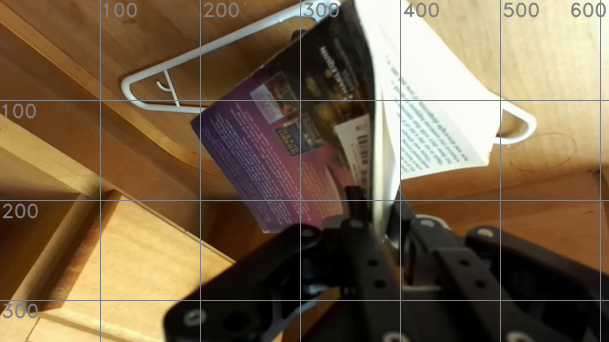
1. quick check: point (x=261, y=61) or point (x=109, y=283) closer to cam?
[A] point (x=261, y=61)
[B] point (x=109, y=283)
B
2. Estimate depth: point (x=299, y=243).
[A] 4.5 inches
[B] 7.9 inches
A
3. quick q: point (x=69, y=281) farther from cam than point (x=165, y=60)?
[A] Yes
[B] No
B
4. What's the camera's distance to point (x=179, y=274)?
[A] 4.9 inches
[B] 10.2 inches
B
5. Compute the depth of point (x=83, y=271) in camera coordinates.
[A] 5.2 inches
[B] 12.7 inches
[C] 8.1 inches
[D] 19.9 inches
C
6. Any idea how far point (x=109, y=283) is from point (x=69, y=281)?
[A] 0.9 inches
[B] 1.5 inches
A
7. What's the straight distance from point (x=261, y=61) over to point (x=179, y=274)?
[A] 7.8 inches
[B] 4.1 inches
A
